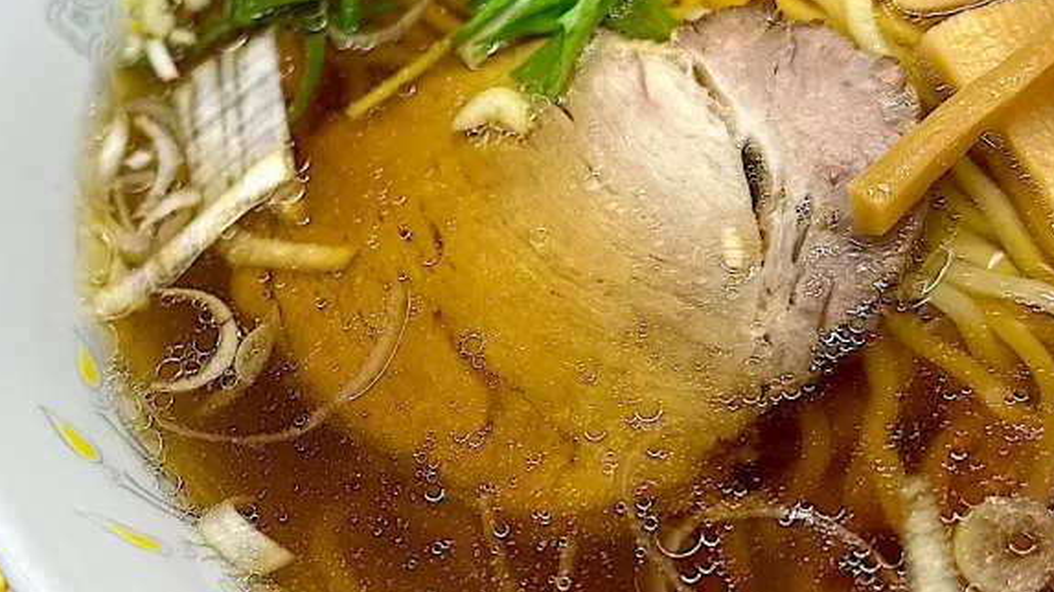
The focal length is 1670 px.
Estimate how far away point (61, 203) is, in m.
0.20
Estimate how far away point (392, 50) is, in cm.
21.8
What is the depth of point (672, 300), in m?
0.19
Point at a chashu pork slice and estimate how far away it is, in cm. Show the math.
Location: (602, 258)
Opposite edges: (298, 374), (916, 114)
Size in pixels = sqrt((916 - 298)**2 + (374 - 114)**2) = 670 px
Physical size ~ 7.6 cm
Distance from the camera = focal length * physical size / size in pixels = 1670 * 7.6 / 670 = 18.9 cm
